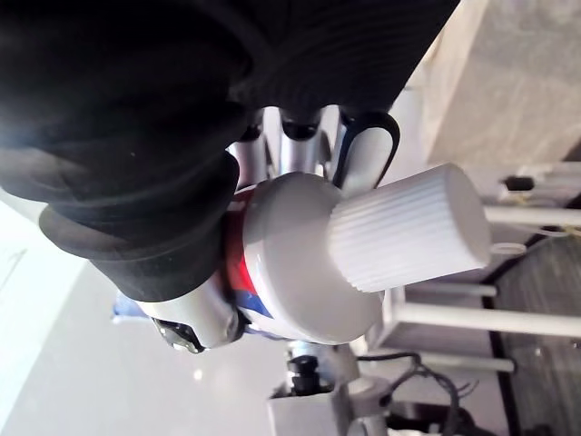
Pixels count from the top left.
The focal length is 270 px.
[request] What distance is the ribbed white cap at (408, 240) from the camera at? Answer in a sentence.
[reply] The ribbed white cap at (408, 240) sits about 2.7 in away.
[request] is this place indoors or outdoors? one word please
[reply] indoors
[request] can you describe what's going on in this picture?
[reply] a robotic hand with silver fingers and a black covering is gripping a white bottle that has some red and blue on it. behind it there's a pale surface, some white frame-like bars and a few dark cables.
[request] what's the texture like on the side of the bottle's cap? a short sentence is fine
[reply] it has fine ridges running along its side.
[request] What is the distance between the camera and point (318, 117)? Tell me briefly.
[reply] About 4.2 in.
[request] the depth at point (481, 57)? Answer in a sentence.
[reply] The depth is 8.6 in.
